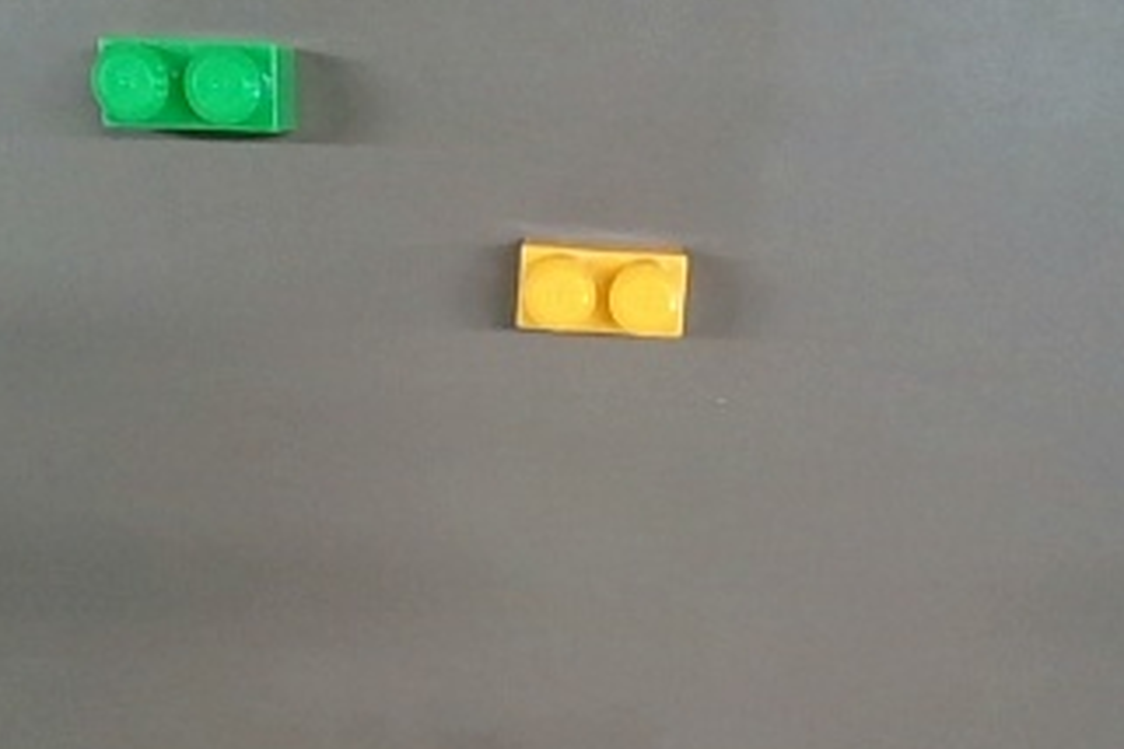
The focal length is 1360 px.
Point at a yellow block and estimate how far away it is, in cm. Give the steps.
Pixel: (576, 288)
Edges: (521, 284), (685, 295)
Size in the image = √((685 − 521)² + (295 − 284)²) = 164 px
Actual size ≈ 6.1 cm
Depth = focal length × actual size ÷ size in the image = 1360 × 6.1 ÷ 164 = 50.6 cm
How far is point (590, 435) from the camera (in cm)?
55.5
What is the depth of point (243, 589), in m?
0.566
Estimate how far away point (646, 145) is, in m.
0.527
